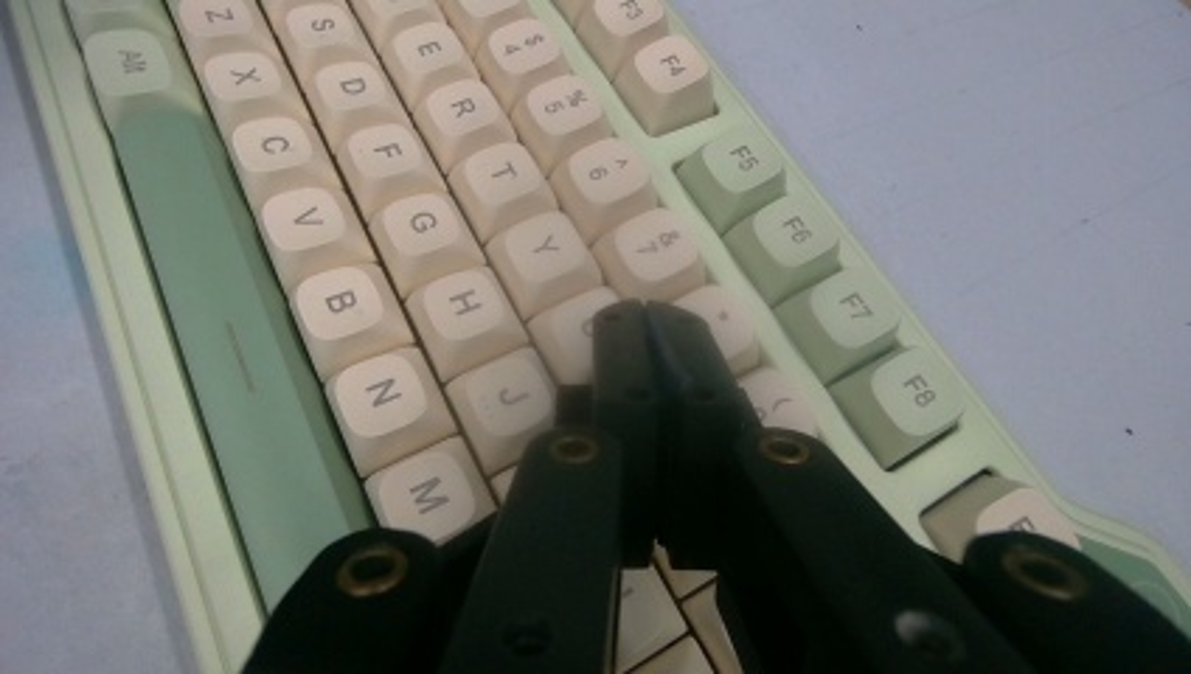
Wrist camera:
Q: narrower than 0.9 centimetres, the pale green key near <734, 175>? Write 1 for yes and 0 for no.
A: 0
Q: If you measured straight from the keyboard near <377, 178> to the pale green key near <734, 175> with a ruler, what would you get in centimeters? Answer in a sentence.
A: The distance from the keyboard near <377, 178> to the pale green key near <734, 175> is 7.1 centimetres.
